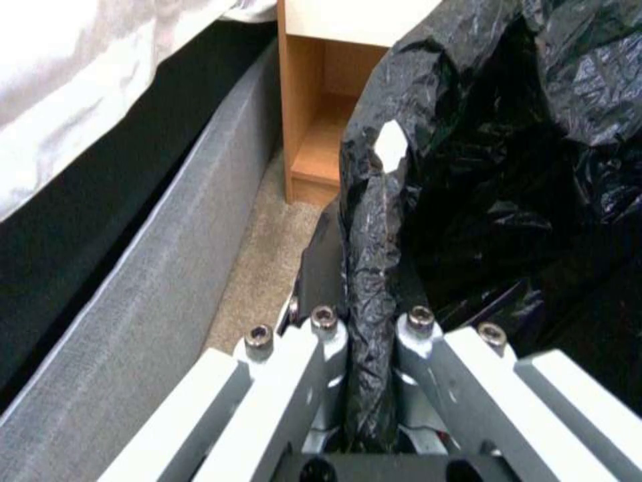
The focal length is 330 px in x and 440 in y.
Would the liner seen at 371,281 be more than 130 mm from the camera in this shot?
no
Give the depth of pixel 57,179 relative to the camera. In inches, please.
11.1 in
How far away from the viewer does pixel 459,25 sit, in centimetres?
12.4 cm
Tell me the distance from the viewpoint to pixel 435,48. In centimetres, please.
12.2 cm
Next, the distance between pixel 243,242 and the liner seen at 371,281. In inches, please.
23.4 in
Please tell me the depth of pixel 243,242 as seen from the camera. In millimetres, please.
664 mm
